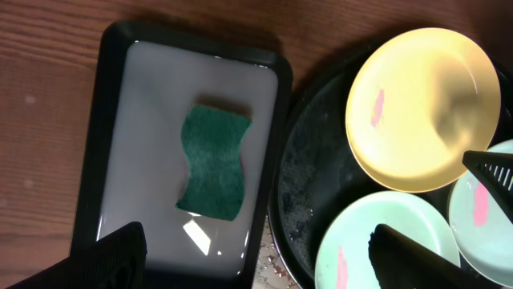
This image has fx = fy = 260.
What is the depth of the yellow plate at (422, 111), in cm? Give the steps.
Actual span ≈ 18.7 cm
Edges: (365, 170), (479, 47)
Apparent span = √((479 - 365)² + (170 - 47)²) = 168 px
Distance from the camera = focal length · actual span / apparent span = 260 · 18.7 / 168 = 28.9 cm
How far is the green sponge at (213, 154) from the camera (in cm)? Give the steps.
Actual span ≈ 11.2 cm
Edges: (207, 216), (218, 109)
Apparent span = √((218 - 207)² + (216 - 109)²) = 108 px
Distance from the camera = focal length · actual span / apparent span = 260 · 11.2 / 108 = 27.0 cm
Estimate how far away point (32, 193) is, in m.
0.283
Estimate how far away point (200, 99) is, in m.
0.292
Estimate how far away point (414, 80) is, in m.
0.308
